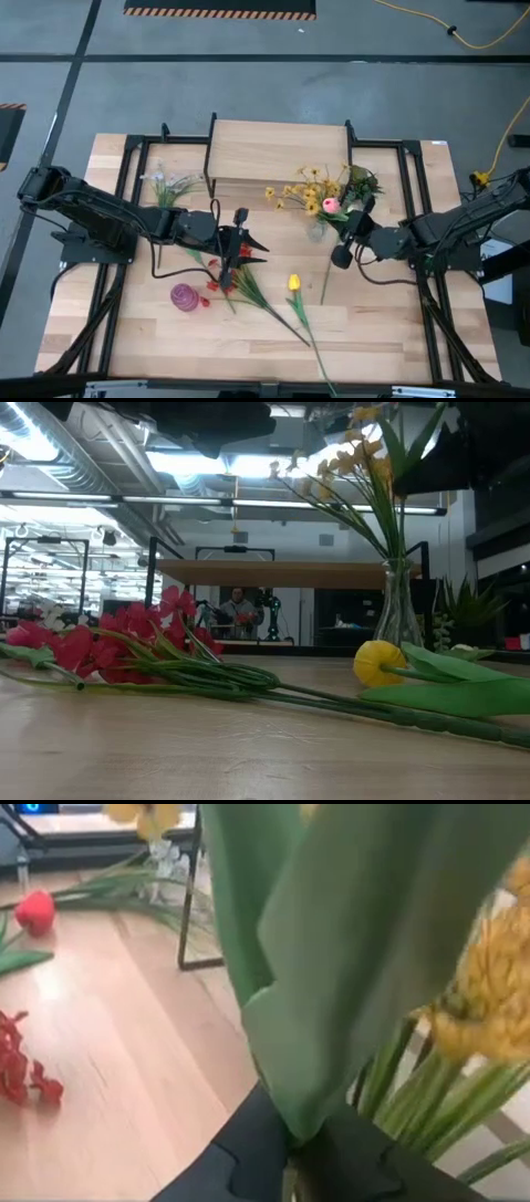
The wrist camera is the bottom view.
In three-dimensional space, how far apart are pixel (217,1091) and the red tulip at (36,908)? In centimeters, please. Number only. 26.7
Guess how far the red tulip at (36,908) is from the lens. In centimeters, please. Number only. 47.7
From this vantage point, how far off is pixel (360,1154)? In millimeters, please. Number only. 70
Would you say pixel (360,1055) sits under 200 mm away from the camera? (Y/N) Y
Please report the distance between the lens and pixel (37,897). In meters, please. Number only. 0.487
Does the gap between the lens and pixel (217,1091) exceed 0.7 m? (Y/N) N
